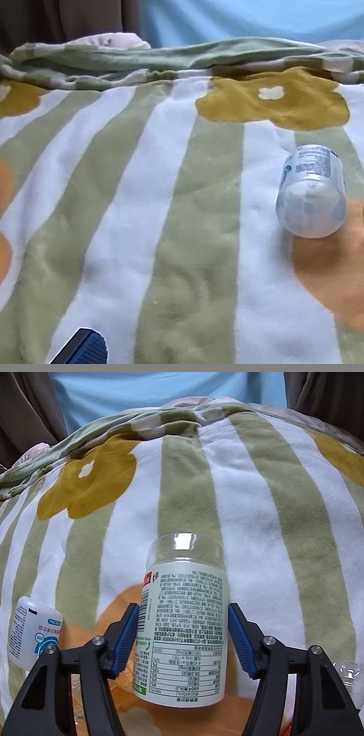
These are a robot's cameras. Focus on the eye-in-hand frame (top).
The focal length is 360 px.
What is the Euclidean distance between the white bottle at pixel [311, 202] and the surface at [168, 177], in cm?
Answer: That's roughly 17.7 centimetres.
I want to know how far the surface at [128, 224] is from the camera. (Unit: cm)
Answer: It's about 34.5 centimetres away.
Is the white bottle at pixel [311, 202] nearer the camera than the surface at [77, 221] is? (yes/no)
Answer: yes
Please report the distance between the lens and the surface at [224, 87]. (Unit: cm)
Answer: Roughly 61.1 centimetres.
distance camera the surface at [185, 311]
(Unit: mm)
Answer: 244 millimetres or so.
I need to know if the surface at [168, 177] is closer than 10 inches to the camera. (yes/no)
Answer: no
